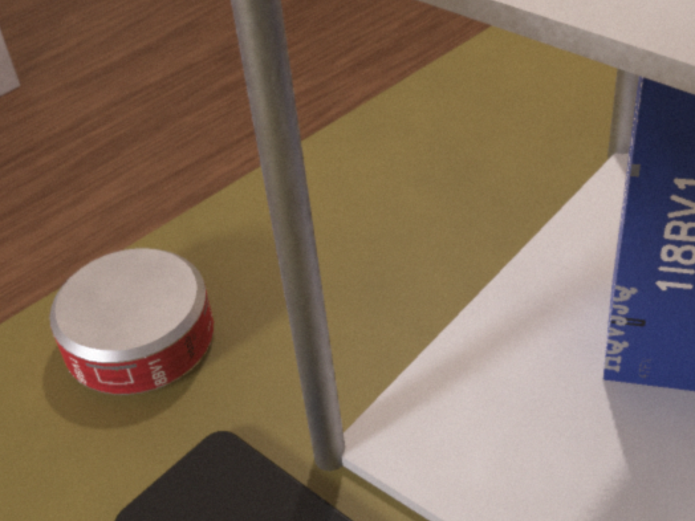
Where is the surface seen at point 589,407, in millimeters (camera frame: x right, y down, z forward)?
(121, 74, 528)

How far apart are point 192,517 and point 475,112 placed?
35.6 centimetres

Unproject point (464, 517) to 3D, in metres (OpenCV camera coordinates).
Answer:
(0.054, 0.119, 0.489)

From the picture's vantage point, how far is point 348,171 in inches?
27.23

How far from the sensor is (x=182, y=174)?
176.9 centimetres

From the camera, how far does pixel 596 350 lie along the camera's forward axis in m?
0.56

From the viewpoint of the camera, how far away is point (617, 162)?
66.3cm

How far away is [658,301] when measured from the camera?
1.616 ft

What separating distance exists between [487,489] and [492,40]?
15.70 inches

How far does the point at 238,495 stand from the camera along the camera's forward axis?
50.8 cm

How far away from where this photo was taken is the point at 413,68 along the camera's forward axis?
6.351ft

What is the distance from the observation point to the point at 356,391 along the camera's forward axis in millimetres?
559

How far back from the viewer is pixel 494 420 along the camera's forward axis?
1.730 ft

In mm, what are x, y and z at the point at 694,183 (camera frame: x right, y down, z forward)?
(144, -32, 442)
